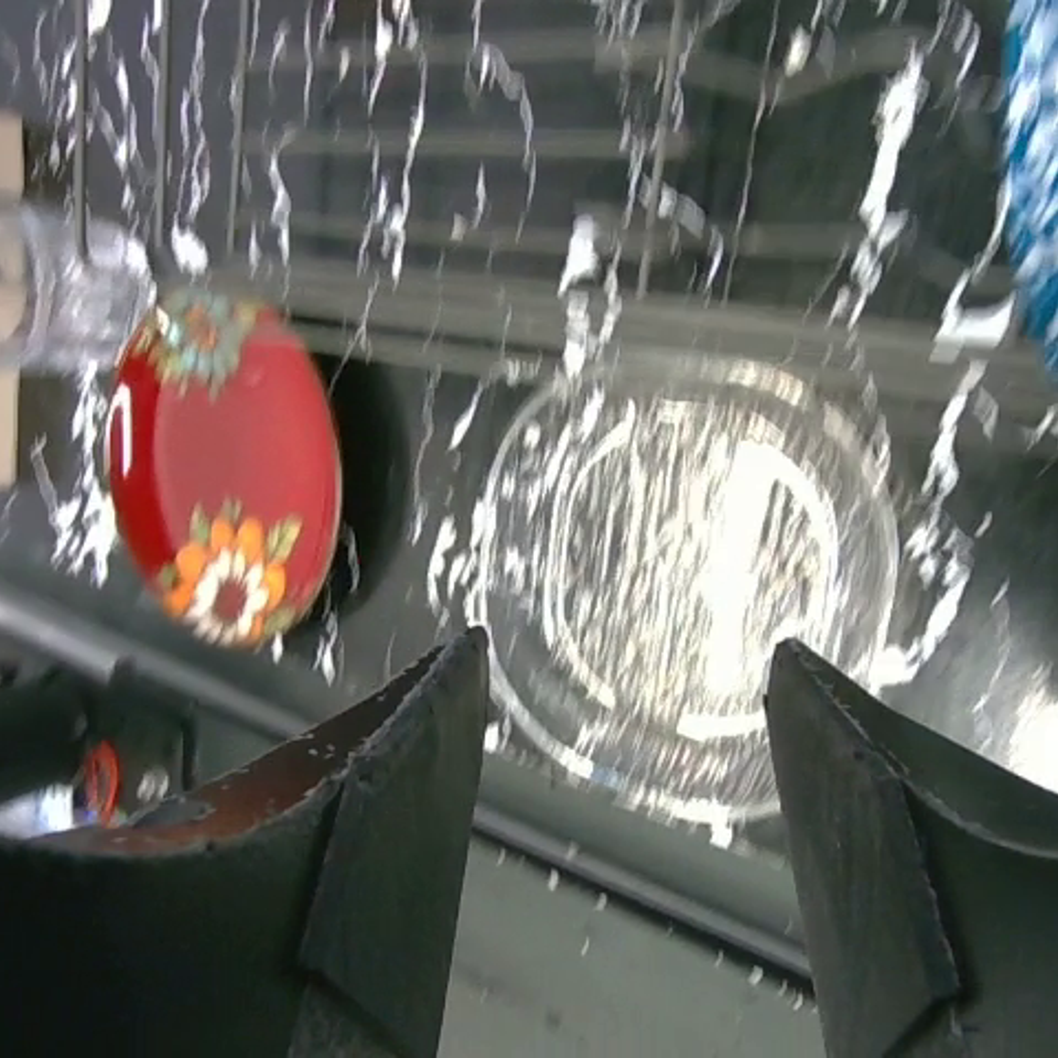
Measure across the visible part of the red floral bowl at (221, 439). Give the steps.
Physical size ≈ 15.4 cm
Edges: (223, 298), (223, 644)
Apparent size = 644 − 298 = 346 px
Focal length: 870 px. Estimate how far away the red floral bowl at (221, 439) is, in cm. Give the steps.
Distance = focal length × physical size / apparent size = 870 × 15.4 / 346 = 38.7 cm
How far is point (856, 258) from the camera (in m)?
0.258
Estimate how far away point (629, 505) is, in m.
0.305
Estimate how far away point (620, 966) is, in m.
0.328
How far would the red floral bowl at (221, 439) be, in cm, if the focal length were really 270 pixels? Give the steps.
Distance = focal length × physical size / apparent size = 270 × 15.4 / 346 = 12.0 cm
